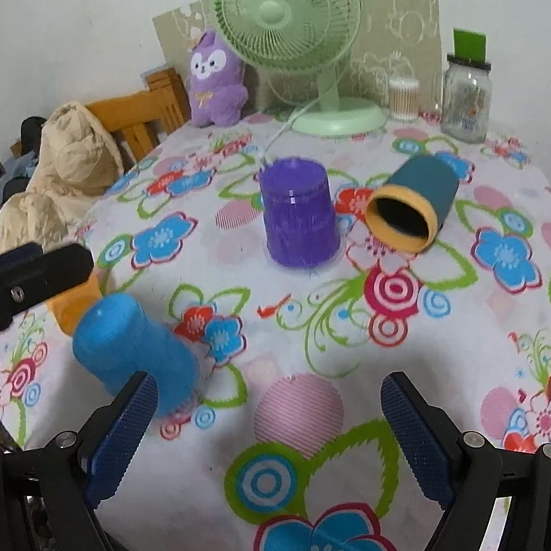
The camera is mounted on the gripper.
Query: Which half of the picture would contain the orange cup at (75, 302), right or left, after a flip that keeps the top and bottom edges where they are?
A) right
B) left
Result: A
Query: If a cover slid in from the right edge of the image, would the orange cup at (75, 302) be hidden before or after the purple cup at (300, 219)?
A) after
B) before
Result: A
